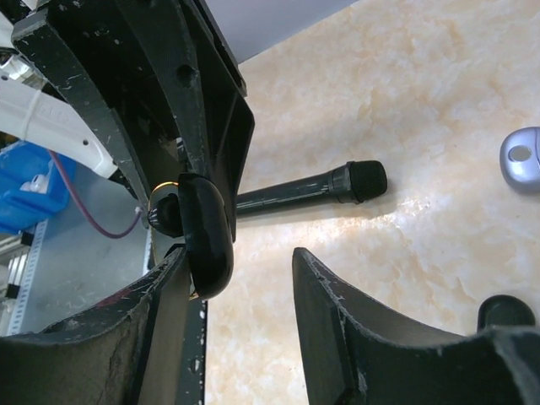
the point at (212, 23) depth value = 18 cm
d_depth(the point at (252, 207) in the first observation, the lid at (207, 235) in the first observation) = 34 cm
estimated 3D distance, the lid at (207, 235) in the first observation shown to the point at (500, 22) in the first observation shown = 47 cm
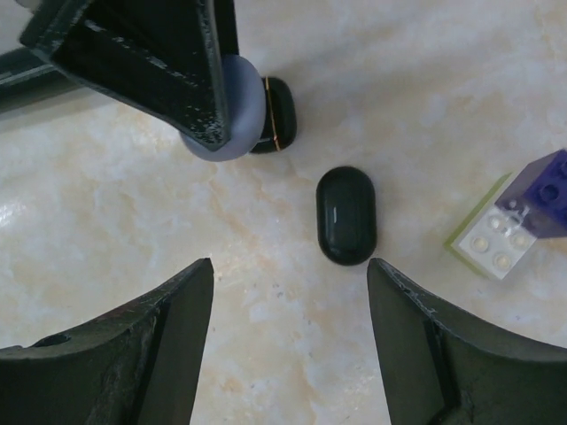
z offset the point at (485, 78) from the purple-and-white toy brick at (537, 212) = 8 cm
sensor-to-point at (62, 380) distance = 5 cm
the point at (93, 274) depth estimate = 30 cm
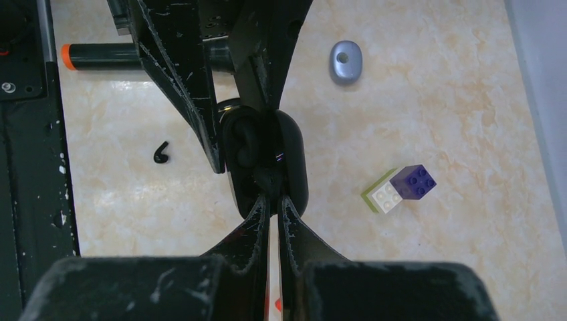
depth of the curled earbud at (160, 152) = 38 cm
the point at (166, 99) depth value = 40 cm
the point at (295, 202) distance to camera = 15 cm
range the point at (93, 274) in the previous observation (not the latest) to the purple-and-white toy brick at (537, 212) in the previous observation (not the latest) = 30 cm
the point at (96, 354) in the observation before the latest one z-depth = 6 cm
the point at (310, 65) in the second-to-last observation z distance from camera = 28 cm
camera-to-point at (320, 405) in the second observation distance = 26 cm
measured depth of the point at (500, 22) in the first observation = 44 cm
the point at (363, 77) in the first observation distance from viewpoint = 51 cm
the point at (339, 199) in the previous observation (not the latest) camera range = 25 cm
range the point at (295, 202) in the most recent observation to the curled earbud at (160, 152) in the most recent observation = 29 cm
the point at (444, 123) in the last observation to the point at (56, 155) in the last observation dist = 56 cm
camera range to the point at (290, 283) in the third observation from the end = 44 cm
